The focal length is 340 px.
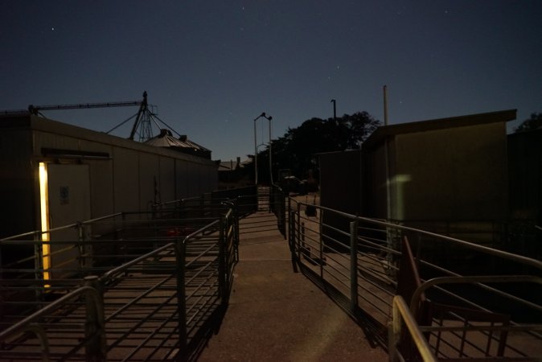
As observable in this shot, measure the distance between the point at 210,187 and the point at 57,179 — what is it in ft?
55.0

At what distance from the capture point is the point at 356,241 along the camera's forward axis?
504 centimetres

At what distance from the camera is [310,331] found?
4.68 metres

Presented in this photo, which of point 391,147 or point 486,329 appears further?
point 391,147

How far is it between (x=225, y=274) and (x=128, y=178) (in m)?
6.60

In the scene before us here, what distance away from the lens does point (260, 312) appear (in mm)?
5410

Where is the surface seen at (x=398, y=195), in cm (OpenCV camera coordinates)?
(359, 42, 951)

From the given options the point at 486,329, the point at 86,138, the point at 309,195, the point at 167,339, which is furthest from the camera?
the point at 309,195

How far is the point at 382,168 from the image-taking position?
35.9 ft

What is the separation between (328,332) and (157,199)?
36.1 ft

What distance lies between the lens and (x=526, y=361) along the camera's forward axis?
6.48ft

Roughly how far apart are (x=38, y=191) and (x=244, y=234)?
27.5ft

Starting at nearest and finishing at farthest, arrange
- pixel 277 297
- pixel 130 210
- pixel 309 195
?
1. pixel 277 297
2. pixel 130 210
3. pixel 309 195

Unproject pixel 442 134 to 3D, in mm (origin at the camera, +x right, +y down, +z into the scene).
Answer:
(4760, -1282, 9359)

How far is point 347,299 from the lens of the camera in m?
5.69

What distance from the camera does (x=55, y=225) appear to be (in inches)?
290

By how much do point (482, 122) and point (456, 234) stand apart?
3112 millimetres

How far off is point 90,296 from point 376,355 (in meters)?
3.21

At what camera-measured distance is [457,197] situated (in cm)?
929

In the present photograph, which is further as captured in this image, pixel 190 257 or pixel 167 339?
pixel 190 257

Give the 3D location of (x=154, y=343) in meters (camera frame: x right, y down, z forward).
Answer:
(-1.54, 2.15, 4.47)

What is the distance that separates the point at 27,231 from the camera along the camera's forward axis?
6730 millimetres
